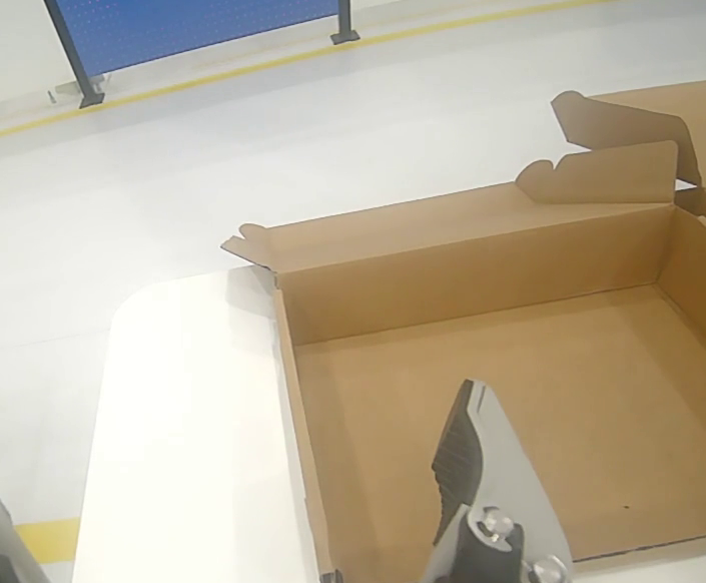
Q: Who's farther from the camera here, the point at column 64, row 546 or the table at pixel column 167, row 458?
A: point at column 64, row 546
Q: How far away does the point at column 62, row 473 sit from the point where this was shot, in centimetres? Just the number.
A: 108.3
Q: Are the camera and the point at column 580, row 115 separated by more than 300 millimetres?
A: Yes.
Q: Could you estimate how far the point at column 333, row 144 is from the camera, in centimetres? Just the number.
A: 218.3
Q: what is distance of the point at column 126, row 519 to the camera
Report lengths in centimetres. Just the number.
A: 29.7
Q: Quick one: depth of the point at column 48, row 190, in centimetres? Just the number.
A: 212.2
